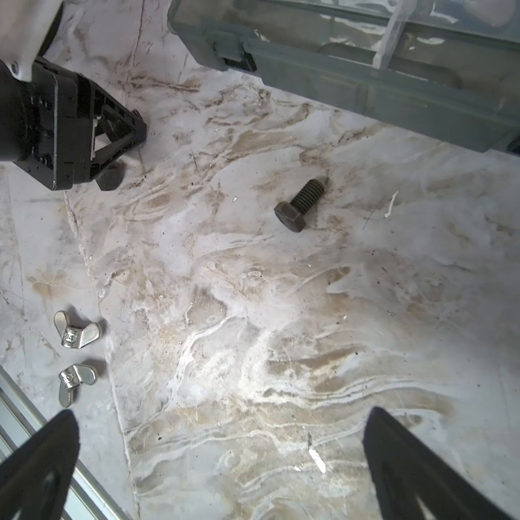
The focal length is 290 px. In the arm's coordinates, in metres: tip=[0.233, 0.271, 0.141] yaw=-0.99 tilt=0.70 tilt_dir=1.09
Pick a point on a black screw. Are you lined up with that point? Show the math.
Black screw: pixel (290, 212)
Where the gripper would land if lowered straight down: (289, 357)
Gap right in the picture: about 0.008 m
Gap up in the picture: about 0.093 m
Picture right, in the arm's axes = (cos(yaw), sin(yaw)) = (cos(-0.99), sin(-0.99)) = (0.549, -0.836)
Picture up, in the arm's axes = (-sin(yaw), cos(yaw)) = (0.836, 0.549)
Move = gap right * picture right + gap up * picture up = 0.008 * (0.549, -0.836) + 0.093 * (0.836, 0.549) = (0.082, 0.044) m
Target = tip + move = (0.233, 0.271) + (0.082, 0.044) = (0.315, 0.315) m
Length of the move = sqrt(0.082^2 + 0.044^2) = 0.093 m
Lined up (within 0.02 m)? 0.093 >= 0.02, so no
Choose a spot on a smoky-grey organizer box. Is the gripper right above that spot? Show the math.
Smoky-grey organizer box: pixel (515, 76)
Where the gripper would land if lowered straight down: (289, 357)
Gap right in the picture: about 0.138 m
Gap up in the picture: about 0.162 m
Picture right, in the arm's axes = (cos(yaw), sin(yaw)) = (cos(-0.99), sin(-0.99)) = (0.549, -0.836)
Picture up, in the arm's axes = (-sin(yaw), cos(yaw)) = (0.836, 0.549)
Move = gap right * picture right + gap up * picture up = 0.138 * (0.549, -0.836) + 0.162 * (0.836, 0.549) = (0.211, -0.026) m
Target = tip + move = (0.233, 0.271) + (0.211, -0.026) = (0.444, 0.245) m
Length of the move = sqrt(0.211^2 + (-0.026)^2) = 0.213 m
Lined up (within 0.02 m)? 0.213 >= 0.02, so no
